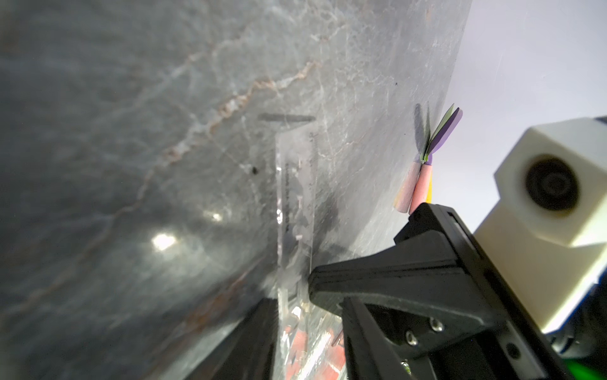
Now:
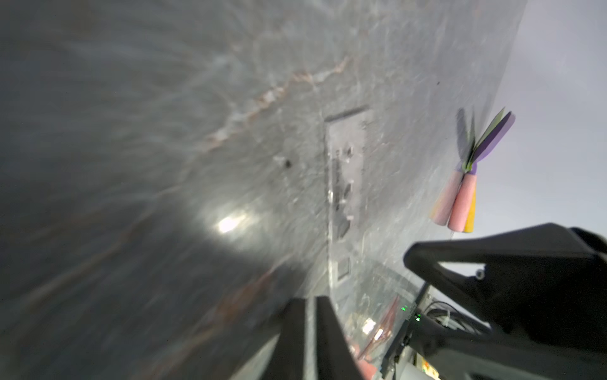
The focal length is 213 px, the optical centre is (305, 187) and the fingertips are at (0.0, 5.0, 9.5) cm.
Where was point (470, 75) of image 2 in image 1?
[424, 75]
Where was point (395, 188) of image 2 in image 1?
[360, 184]
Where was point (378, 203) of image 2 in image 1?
[345, 199]
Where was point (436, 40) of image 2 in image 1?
[393, 44]
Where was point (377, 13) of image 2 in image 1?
[337, 20]
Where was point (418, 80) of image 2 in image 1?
[377, 81]
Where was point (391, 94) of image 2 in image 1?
[353, 96]
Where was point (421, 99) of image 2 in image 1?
[381, 99]
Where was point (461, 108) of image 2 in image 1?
[417, 105]
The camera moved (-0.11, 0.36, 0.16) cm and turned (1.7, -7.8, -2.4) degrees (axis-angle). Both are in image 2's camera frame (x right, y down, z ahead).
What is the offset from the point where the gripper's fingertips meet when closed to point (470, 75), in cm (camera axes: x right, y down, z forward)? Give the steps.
Same point in image 1: (424, 75)
Lens distortion: small
Without the rotation = (424, 75) rotated by (-1.7, 7.8, 2.4) degrees = (468, 79)
Shift in y = 79 - 75 = 4 px, too small to triangulate
Depth ≈ 20.3 cm
Right of the camera ≈ 15.7 cm
Down from the camera ≈ -10.0 cm
From the fingertips = (right, down, depth) - fingertips = (15.7, -10.0, 20.3) - (0.0, 5.0, 9.5) = (15.7, -15.0, 10.8) cm
Would the fingertips close on that exact spot? no
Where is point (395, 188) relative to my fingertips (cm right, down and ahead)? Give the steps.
Same point in image 1: (360, 184)
Lens distortion: small
Without the rotation = (360, 184) rotated by (-1.7, 7.8, 2.4) degrees = (392, 193)
Shift in y = 193 - 188 = 5 px, too small to triangulate
Depth ≈ 14.5 cm
Right of the camera = (x - centre x) · depth / focal length = (395 - 305) · 14.5 / 213 = 6.1 cm
Down from the camera = (y - centre y) · depth / focal length = (188 - 187) · 14.5 / 213 = 0.1 cm
From the fingertips = (right, down, depth) - fingertips = (6.1, 0.1, 14.5) - (0.0, 5.0, 9.5) = (6.1, -4.9, 5.0) cm
Would the fingertips close on that exact spot? no
